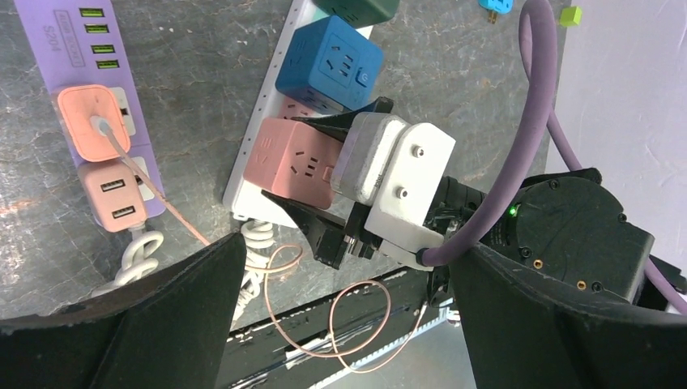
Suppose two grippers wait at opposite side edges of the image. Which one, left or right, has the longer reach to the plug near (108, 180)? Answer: Right.
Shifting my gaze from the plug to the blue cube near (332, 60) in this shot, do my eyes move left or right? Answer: Right.
